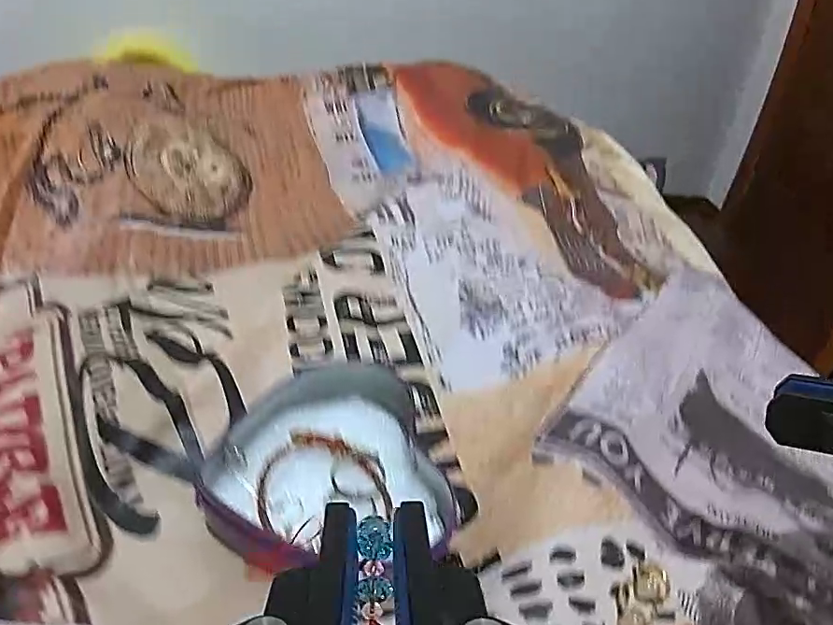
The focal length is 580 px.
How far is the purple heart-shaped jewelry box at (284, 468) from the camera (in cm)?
23.6
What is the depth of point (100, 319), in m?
0.31
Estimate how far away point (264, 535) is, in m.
0.21
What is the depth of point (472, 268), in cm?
38.3
